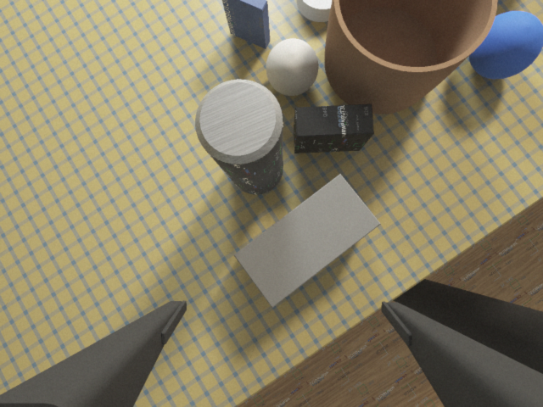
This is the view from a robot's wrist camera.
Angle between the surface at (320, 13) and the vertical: 1°
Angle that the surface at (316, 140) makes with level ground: 90°
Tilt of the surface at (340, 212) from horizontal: 0°
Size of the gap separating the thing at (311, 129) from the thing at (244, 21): 9.2cm
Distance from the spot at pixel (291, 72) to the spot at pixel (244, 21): 7.7cm
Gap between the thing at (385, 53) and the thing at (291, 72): 0.9cm
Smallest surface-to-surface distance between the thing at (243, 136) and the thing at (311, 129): 1.5cm
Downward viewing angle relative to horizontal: 83°
